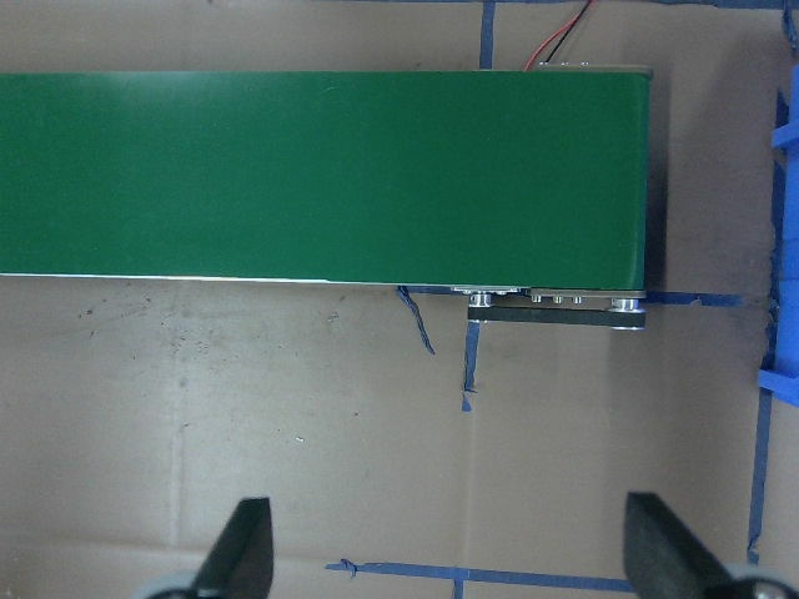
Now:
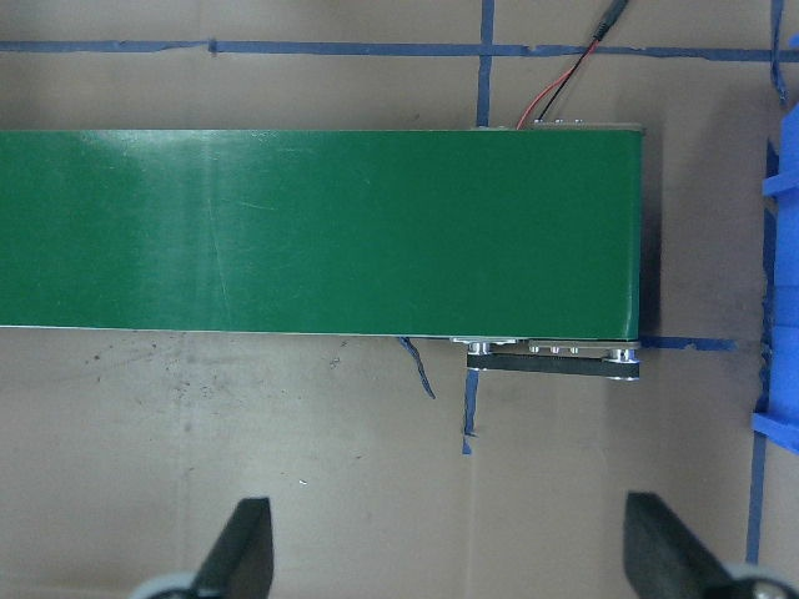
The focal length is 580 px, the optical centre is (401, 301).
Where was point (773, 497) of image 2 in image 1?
[778, 456]
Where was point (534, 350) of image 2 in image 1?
[537, 299]
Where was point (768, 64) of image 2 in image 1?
[779, 12]
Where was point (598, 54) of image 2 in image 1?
[605, 1]
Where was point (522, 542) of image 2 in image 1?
[522, 500]
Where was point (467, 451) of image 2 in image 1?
[467, 408]
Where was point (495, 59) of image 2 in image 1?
[498, 6]
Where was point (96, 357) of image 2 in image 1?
[90, 311]
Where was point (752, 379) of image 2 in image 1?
[758, 336]
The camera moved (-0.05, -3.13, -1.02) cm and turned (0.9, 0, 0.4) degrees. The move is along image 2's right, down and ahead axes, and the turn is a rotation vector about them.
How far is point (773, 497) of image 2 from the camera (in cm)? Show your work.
In image 1: (778, 456)
Lens distortion: small
Corrected for the turn = (778, 456) rotated by (-0.9, 0, -0.4) degrees = (781, 463)
Disparity in y = 463 − 497 = -34 px
Pixels from centre = 463 − 301 = 162 px
Depth = (focal length × move down − pixels from centre × move ahead) ÷ disparity = (580 × (-3.13) − 162 × (-1.02)) ÷ (-34) = (-1815.4 − (-165.24)) ÷ (-34) = -1650.16 ÷ (-34) = 48.5 cm
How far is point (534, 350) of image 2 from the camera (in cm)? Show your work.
In image 1: (537, 299)
Lens distortion: small
Corrected for the turn = (537, 299) rotated by (-0.9, 0, -0.4) degrees = (537, 307)
Disparity in y = 307 − 350 = -43 px
Pixels from centre = 307 − 301 = 6 px
Depth = (focal length × move down − pixels from centre × move ahead) ÷ disparity = (580 × (-3.13) − 6 × (-1.02)) ÷ (-43) = (-1815.4 − (-6.12)) ÷ (-43) = -1809.28 ÷ (-43) = 42.1 cm
